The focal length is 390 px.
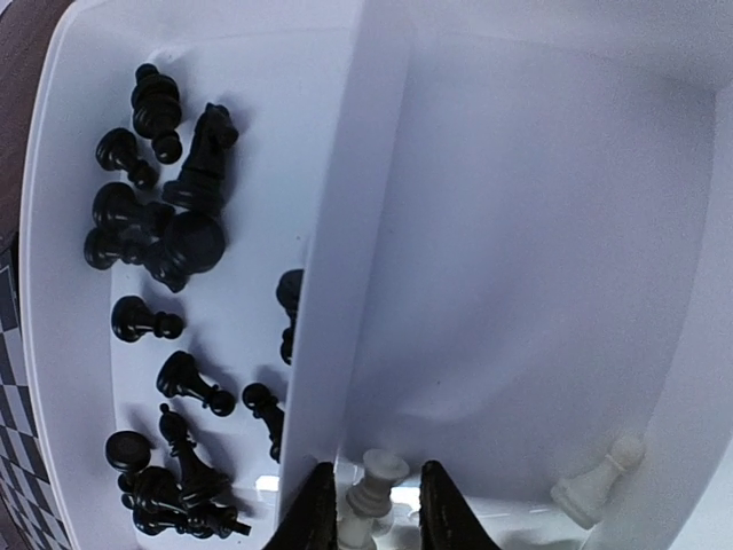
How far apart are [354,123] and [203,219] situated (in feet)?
0.18

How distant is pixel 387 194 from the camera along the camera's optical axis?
3.55 inches

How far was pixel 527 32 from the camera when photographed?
2.77 inches

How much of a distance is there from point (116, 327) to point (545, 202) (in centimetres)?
12.8

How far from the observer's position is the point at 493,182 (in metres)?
0.08

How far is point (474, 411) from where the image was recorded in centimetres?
8.8

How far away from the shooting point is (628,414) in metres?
0.08

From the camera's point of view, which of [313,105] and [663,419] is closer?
[663,419]

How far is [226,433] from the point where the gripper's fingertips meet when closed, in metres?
0.05

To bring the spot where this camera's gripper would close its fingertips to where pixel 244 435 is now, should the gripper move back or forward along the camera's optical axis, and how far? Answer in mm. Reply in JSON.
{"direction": "forward", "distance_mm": 18}

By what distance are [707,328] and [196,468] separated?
0.15 meters

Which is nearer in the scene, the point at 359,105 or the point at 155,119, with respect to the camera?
the point at 359,105

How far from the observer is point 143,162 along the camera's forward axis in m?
0.11

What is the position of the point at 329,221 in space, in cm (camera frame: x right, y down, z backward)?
(-0.7, -0.9, -6.7)

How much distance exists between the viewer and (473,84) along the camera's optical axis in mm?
81

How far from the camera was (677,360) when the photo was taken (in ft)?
0.23

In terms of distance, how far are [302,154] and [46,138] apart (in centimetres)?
8.5

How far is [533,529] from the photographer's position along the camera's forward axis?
0.280ft

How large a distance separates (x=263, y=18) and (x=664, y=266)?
11.6 centimetres

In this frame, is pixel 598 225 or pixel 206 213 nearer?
pixel 598 225

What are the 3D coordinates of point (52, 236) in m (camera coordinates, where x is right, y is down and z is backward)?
(-0.105, -0.012, -0.097)

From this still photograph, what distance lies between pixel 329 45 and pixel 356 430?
10.2 centimetres

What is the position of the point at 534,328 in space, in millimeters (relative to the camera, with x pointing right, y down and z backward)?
(37, 13, -83)

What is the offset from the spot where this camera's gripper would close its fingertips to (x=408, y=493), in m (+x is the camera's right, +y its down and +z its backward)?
(0.008, 0.006, -0.003)

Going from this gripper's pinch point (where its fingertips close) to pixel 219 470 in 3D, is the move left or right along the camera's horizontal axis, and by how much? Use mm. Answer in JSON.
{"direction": "left", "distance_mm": 55}
